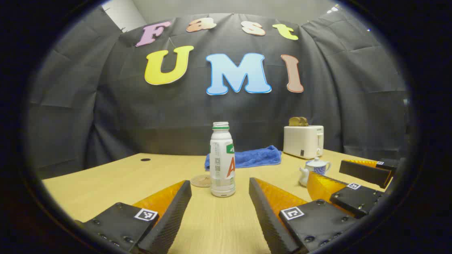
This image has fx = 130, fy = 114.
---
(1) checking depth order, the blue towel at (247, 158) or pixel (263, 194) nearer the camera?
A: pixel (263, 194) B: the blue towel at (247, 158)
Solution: A
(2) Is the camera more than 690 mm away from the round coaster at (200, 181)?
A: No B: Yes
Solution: A
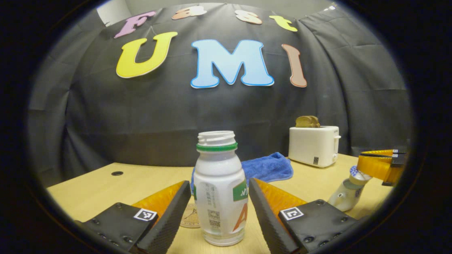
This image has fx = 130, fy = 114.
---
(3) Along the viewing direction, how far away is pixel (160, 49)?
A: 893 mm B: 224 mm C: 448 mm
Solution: C
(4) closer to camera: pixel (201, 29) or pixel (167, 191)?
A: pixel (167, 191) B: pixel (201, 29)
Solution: A
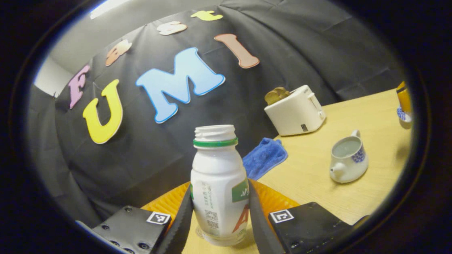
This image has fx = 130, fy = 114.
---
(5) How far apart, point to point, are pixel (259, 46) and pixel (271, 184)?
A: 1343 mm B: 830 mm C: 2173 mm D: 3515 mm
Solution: B
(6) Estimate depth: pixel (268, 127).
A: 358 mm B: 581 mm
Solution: B
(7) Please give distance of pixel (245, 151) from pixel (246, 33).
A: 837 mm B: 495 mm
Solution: A
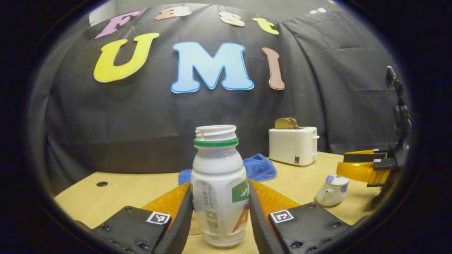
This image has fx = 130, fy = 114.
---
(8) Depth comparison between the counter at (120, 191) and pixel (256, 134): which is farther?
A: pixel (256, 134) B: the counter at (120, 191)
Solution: A
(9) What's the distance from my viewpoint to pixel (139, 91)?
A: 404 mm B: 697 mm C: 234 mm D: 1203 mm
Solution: A
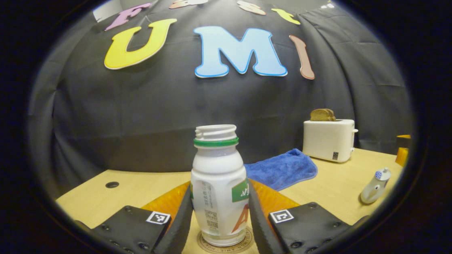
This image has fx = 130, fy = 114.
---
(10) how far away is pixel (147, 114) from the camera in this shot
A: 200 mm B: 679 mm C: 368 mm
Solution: C
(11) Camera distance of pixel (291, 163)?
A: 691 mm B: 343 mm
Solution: B
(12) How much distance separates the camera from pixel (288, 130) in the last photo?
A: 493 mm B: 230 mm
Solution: A
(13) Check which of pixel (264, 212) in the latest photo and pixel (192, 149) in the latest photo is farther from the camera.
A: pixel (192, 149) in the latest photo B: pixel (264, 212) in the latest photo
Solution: A
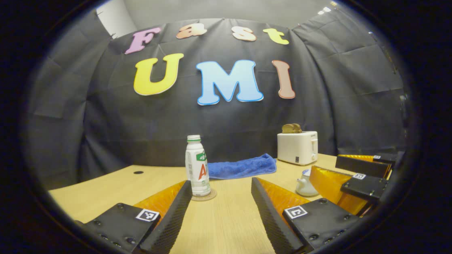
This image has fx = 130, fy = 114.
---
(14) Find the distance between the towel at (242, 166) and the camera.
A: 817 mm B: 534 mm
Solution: B
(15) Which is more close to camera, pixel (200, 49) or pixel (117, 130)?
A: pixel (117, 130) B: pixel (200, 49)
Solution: A
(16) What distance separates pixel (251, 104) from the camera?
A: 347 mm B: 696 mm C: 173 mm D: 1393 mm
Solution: B
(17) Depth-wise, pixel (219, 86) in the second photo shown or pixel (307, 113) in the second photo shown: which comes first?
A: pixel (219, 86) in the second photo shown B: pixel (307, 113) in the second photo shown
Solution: A
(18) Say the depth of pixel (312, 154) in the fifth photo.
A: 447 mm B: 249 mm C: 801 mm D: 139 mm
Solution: A
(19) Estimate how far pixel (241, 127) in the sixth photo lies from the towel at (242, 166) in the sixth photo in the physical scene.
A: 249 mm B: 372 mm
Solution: A
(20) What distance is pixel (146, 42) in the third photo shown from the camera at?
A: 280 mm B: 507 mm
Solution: B
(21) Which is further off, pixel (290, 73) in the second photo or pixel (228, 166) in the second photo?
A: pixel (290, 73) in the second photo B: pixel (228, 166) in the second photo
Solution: A
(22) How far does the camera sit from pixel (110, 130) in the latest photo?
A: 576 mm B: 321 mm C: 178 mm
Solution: A
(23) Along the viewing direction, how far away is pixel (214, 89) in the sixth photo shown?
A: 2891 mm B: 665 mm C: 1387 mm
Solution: B
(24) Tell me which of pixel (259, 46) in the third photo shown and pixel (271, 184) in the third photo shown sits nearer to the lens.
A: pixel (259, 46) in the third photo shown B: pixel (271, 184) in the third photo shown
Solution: B
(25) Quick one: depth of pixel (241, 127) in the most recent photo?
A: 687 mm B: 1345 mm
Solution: A
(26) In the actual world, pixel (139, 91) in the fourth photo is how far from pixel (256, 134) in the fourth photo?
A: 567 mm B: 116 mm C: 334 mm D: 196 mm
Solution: A
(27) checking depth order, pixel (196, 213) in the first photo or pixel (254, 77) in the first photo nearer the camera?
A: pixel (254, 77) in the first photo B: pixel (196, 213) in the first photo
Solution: B
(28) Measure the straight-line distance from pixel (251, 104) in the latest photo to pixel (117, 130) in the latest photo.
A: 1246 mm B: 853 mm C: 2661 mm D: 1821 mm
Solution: B
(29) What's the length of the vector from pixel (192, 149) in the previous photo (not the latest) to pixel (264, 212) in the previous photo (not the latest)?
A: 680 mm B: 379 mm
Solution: B
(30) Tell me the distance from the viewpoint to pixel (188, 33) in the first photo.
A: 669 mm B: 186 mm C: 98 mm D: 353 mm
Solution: A
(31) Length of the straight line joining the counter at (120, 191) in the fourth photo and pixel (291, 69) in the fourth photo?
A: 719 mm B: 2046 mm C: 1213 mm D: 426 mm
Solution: C
